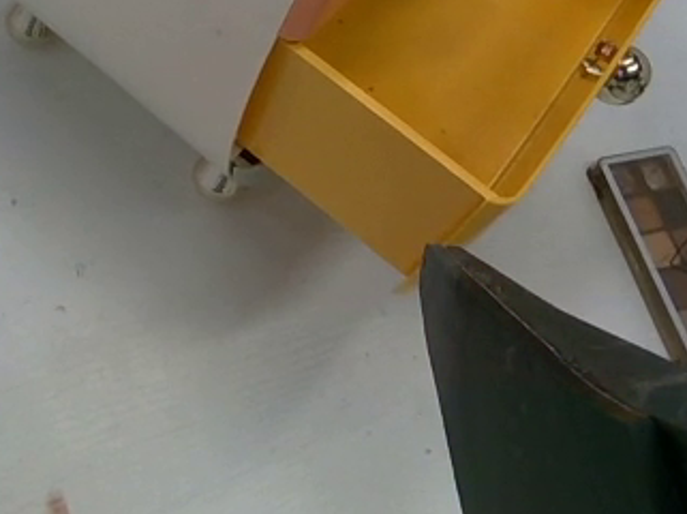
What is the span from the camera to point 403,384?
40.2 cm

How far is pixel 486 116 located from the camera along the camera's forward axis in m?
0.35

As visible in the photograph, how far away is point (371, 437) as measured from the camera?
38.9 centimetres

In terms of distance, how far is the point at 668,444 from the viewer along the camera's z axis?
0.07m

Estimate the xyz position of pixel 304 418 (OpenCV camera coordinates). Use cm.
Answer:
(-1.8, 7.1, 38.2)

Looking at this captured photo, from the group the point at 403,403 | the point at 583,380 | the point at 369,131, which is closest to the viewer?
the point at 583,380

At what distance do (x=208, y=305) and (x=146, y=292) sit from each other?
2.9cm

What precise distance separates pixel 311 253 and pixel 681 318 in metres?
0.19

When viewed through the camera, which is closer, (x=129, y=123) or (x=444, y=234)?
(x=444, y=234)

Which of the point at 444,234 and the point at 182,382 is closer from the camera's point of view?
the point at 444,234

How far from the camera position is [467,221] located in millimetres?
252

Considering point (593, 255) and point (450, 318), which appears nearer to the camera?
point (450, 318)

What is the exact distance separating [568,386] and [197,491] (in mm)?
292

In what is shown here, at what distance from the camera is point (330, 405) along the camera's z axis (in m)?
0.39

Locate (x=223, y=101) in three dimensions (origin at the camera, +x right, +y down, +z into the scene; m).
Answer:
(-0.039, -0.051, 0.271)

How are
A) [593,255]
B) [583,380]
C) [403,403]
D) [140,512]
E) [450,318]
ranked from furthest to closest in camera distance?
1. [593,255]
2. [403,403]
3. [140,512]
4. [450,318]
5. [583,380]

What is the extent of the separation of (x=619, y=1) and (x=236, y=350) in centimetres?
23.4

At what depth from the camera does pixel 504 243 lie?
447mm

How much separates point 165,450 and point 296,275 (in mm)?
101

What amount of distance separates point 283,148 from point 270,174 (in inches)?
5.31

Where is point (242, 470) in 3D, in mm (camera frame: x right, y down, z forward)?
(-44, 90, 366)

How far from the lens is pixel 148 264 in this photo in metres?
0.38

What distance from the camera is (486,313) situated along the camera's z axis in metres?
0.12
